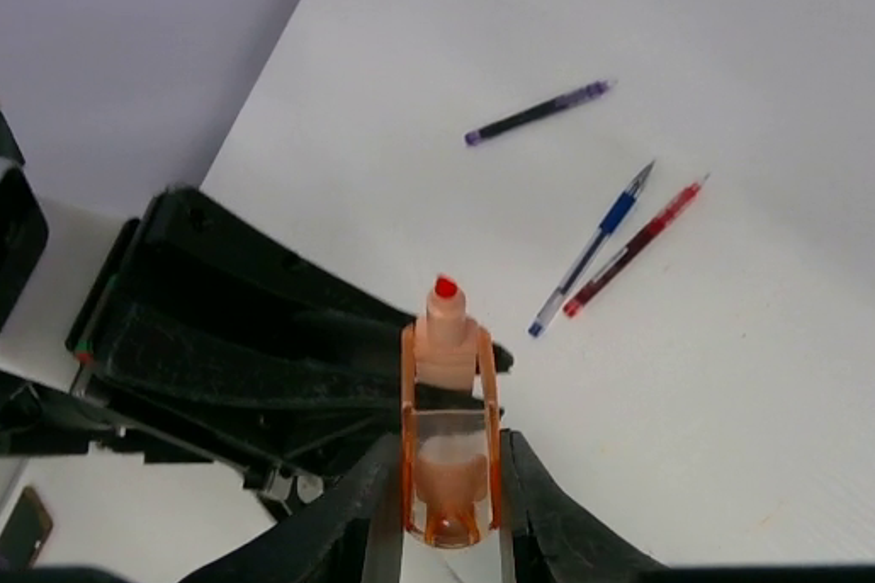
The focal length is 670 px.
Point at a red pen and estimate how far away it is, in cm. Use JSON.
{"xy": [634, 249], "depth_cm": 43.0}
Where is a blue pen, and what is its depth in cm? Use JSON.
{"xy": [593, 245], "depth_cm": 44.5}
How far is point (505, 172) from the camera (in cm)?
49.3
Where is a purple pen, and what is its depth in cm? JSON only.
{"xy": [539, 111], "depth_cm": 47.8}
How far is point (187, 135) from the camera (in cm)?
68.3
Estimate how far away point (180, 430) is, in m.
0.217
